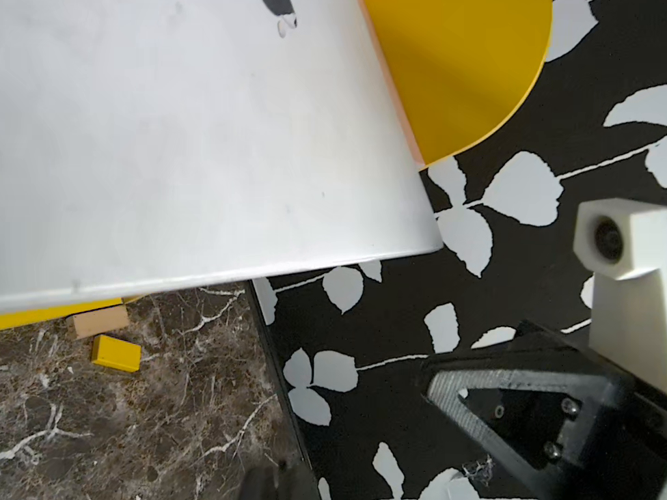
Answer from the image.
the point at <1, 67> z distance from camera:
6 cm
measured depth of the point at <325, 229>:
15 cm
the point at <323, 305> depth from viewpoint:
87 cm
